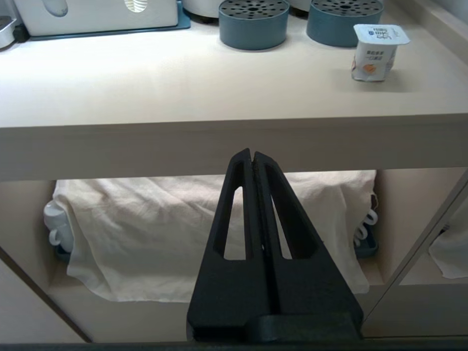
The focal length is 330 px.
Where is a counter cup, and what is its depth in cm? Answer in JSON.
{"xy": [377, 51], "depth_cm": 42.8}
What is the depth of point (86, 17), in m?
0.586
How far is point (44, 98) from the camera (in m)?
0.451
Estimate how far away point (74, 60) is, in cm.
53.3
